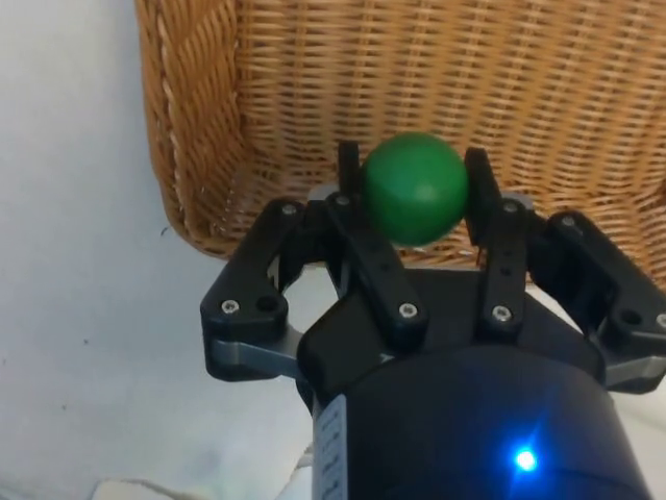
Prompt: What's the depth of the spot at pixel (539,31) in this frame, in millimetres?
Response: About 302 millimetres.

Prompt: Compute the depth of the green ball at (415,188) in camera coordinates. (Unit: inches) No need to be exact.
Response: About 8 inches.

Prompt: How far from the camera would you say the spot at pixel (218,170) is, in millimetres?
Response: About 323 millimetres.

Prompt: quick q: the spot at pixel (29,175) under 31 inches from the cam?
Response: Yes.

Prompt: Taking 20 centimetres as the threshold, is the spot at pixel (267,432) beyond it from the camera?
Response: Yes.

